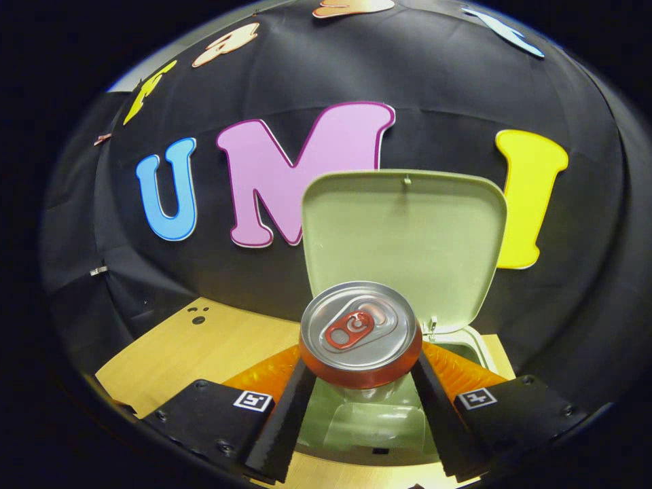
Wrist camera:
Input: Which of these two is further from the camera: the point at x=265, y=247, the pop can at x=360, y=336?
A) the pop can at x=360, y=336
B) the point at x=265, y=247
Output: B)
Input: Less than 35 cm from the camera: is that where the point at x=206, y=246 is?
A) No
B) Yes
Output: A)
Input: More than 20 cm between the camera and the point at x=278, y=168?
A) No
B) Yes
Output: B)
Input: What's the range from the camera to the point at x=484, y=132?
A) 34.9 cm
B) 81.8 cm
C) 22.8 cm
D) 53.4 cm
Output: C)
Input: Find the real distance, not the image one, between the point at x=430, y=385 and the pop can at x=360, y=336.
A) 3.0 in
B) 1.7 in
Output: B)
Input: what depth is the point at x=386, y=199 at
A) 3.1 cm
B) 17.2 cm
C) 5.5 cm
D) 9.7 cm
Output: B)
